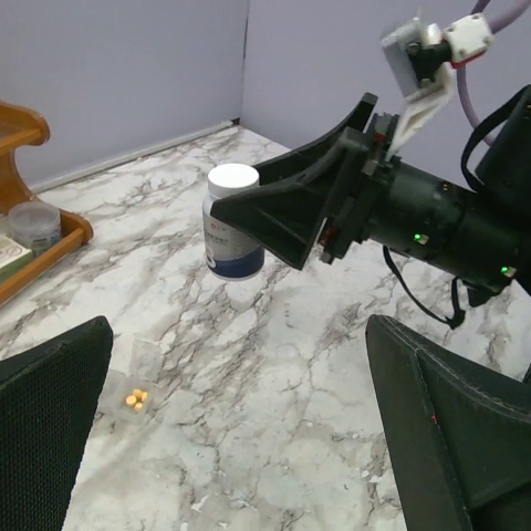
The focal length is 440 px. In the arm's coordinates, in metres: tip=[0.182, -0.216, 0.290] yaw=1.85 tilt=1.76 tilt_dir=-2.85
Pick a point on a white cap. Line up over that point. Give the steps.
White cap: pixel (228, 179)
Spot straight below the gripper: below the image
Offset right in the image ~ -0.010 m
Offset up in the image ~ 0.186 m
Image right, in the arm's axes = (cos(yaw), sin(yaw)) = (cos(1.85), sin(1.85)) = (-0.276, 0.961)
Image up, in the arm's axes = (-sin(yaw), cos(yaw)) = (-0.961, -0.276)
Move = offset right * image right + offset up * image up = -0.010 * (-0.276, 0.961) + 0.186 * (-0.961, -0.276) = (-0.176, -0.061) m
Goal = tip + move = (0.182, -0.216) + (-0.176, -0.061) = (0.006, -0.277) m
Length of the move = sqrt((-0.176)**2 + (-0.061)**2) = 0.186 m
Lined up already (within 0.02 m)? 0.186 >= 0.02, so no
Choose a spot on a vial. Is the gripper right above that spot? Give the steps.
Vial: pixel (232, 254)
Spot straight below the gripper: below the image
Offset right in the image ~ -0.002 m
Offset up in the image ~ 0.170 m
Image right, in the arm's axes = (cos(yaw), sin(yaw)) = (cos(1.85), sin(1.85)) = (-0.276, 0.961)
Image up, in the arm's axes = (-sin(yaw), cos(yaw)) = (-0.961, -0.276)
Move = offset right * image right + offset up * image up = -0.002 * (-0.276, 0.961) + 0.170 * (-0.961, -0.276) = (-0.163, -0.049) m
Goal = tip + move = (0.182, -0.216) + (-0.163, -0.049) = (0.019, -0.265) m
Length of the move = sqrt((-0.163)**2 + (-0.049)**2) = 0.170 m
Lined up (within 0.02 m)? 0.170 >= 0.02, so no
